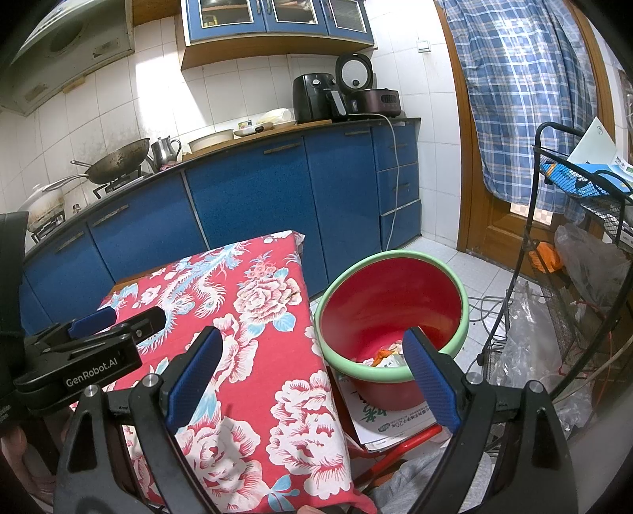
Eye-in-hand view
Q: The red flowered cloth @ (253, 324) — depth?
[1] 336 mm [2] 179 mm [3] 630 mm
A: 1
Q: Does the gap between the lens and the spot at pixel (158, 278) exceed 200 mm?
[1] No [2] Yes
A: 2
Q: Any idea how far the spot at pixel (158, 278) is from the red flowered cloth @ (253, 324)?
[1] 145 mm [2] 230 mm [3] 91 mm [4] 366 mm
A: 4
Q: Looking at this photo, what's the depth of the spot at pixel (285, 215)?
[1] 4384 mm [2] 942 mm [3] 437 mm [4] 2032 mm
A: 2
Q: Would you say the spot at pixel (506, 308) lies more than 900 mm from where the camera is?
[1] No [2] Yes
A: 1
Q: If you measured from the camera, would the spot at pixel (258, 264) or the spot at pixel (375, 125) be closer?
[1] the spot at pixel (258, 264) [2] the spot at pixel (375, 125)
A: 1
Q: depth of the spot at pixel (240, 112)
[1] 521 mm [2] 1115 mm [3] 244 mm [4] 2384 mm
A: 2
